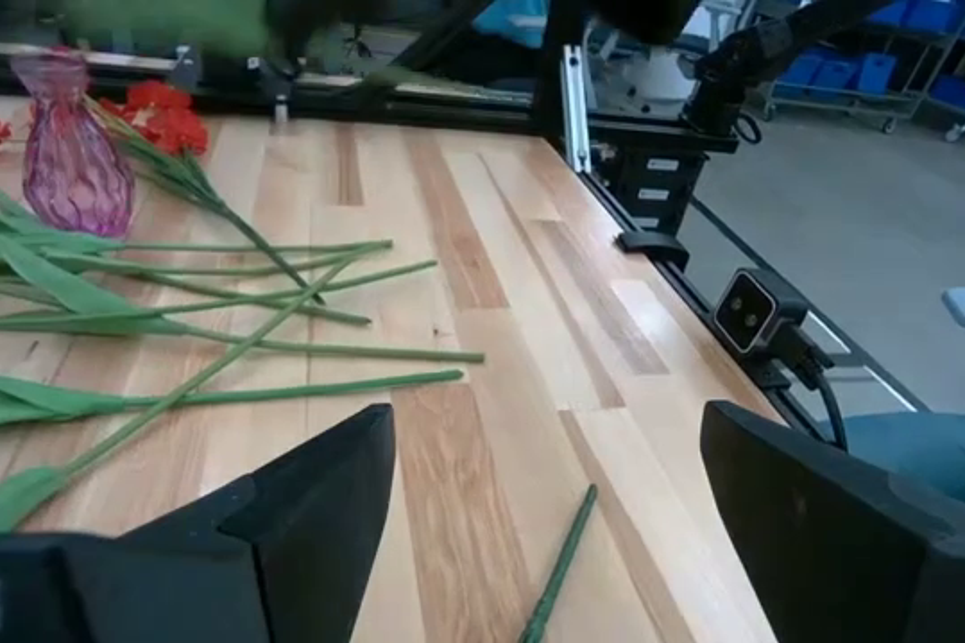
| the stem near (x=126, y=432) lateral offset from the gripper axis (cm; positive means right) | -18.4 |
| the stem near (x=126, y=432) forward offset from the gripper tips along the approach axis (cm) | 13.5 |
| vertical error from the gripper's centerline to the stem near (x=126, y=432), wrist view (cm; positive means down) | +8.0 |
